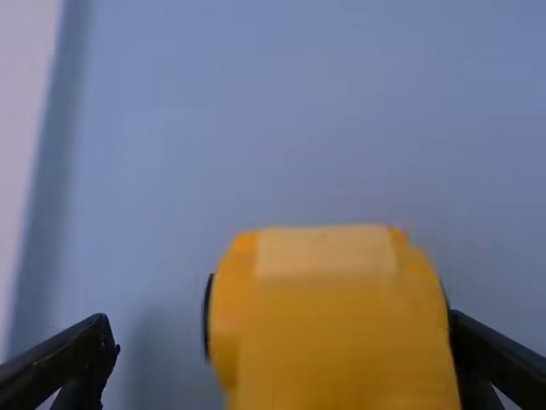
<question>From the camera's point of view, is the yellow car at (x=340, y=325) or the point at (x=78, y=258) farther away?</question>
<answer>the point at (x=78, y=258)</answer>
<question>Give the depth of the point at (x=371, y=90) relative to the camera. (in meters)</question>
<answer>roughly 0.137 meters</answer>
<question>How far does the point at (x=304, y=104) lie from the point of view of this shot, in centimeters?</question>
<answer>roughly 13.7 centimeters</answer>
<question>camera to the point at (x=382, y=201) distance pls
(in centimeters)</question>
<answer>roughly 12.1 centimeters</answer>
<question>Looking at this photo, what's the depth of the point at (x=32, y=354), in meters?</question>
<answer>roughly 0.069 meters</answer>
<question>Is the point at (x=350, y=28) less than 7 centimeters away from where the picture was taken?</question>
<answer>no</answer>
